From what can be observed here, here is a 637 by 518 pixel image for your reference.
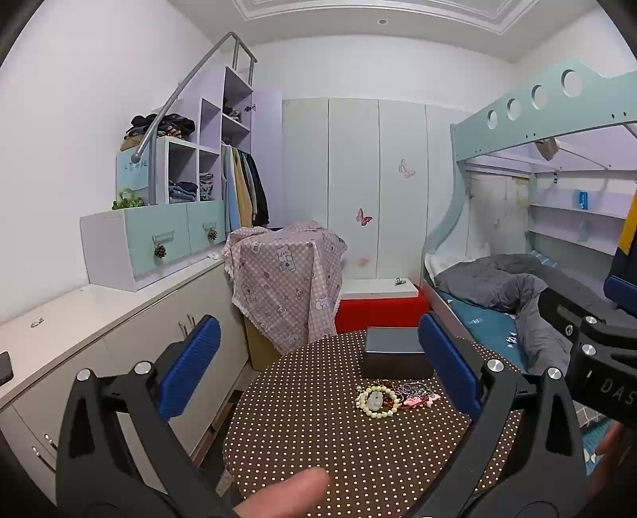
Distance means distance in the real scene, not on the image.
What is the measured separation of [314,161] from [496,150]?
4.234ft

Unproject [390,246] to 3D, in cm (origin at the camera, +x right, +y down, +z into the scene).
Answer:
(55.4, 0.1, 187.6)

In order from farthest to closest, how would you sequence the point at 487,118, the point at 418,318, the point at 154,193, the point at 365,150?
the point at 365,150 > the point at 418,318 > the point at 487,118 > the point at 154,193

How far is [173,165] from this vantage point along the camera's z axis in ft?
3.454

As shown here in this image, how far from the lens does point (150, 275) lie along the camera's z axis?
76.1cm

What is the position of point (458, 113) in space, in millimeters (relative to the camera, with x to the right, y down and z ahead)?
(1162, -1111, 1599)

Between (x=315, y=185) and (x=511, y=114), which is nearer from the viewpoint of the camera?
(x=511, y=114)

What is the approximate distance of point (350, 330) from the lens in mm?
1648

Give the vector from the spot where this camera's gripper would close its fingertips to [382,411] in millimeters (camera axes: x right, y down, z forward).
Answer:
(104, 237, 202)

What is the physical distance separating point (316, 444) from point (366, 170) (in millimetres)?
1774

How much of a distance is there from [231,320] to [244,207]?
661 mm

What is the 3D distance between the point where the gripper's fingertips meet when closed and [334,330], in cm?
114.1

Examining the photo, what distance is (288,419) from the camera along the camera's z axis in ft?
1.060

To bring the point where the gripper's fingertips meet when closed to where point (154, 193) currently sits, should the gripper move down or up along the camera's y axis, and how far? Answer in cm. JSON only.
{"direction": "up", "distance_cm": 24.8}

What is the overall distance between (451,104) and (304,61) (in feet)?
4.232

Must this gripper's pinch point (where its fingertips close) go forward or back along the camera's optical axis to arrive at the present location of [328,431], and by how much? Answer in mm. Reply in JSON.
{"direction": "forward", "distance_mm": 166}

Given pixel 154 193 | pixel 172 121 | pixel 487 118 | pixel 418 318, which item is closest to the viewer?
pixel 154 193

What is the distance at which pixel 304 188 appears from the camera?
1846mm

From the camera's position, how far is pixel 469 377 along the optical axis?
0.202 feet

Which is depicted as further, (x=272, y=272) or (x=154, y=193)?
(x=272, y=272)

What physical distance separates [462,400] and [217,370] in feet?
4.035

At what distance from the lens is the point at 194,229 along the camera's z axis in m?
1.053

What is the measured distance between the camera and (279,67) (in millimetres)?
1664

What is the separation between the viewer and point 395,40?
152.6 cm

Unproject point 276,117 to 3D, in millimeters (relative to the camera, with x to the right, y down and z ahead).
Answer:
(-328, -985, 1676)

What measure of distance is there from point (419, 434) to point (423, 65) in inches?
93.23

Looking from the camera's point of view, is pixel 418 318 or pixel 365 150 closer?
pixel 418 318
